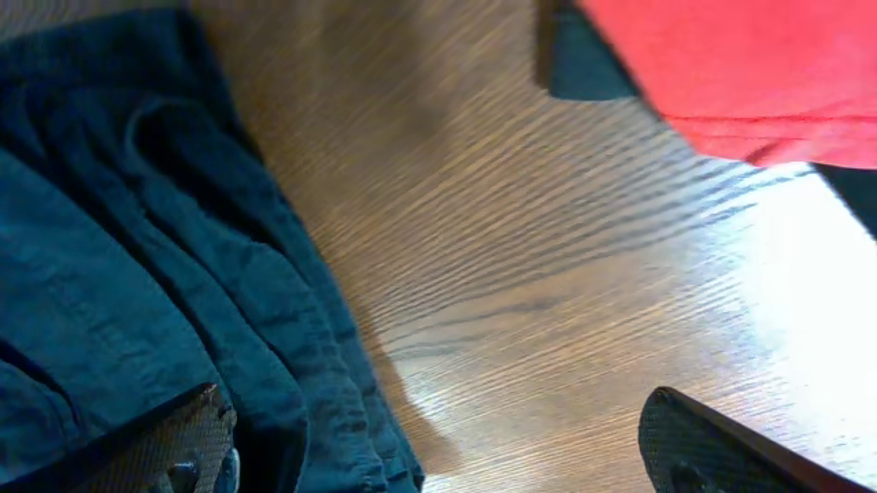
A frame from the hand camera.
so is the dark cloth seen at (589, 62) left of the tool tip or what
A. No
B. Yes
A.
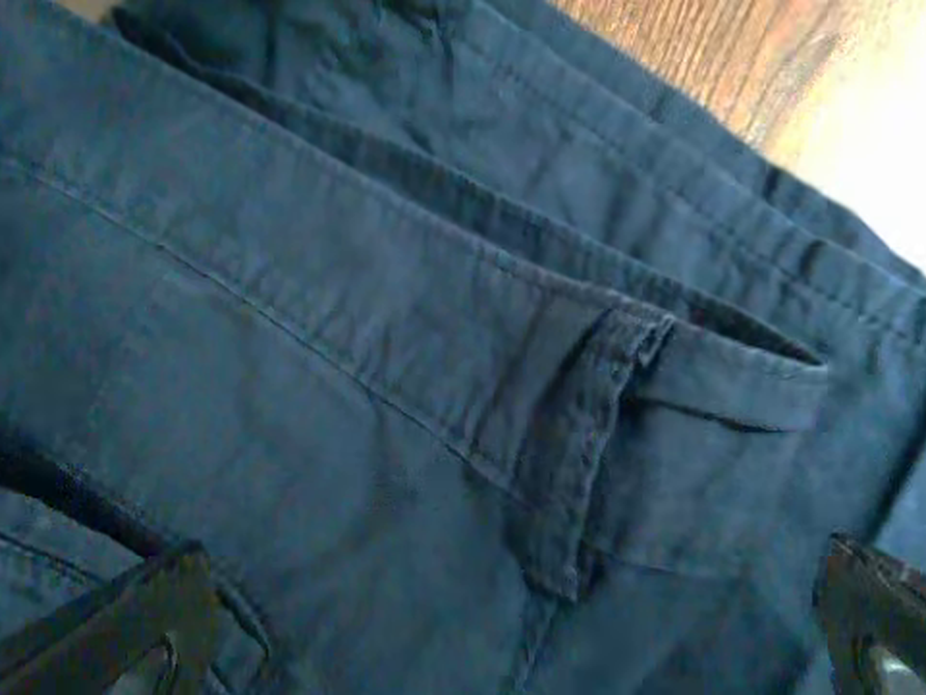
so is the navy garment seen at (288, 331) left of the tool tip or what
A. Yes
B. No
A.
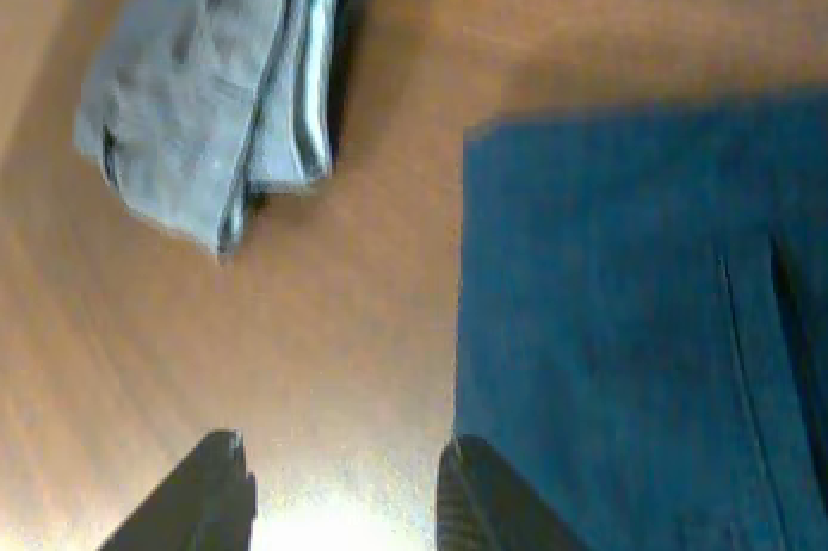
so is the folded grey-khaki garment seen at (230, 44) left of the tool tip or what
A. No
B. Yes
B.
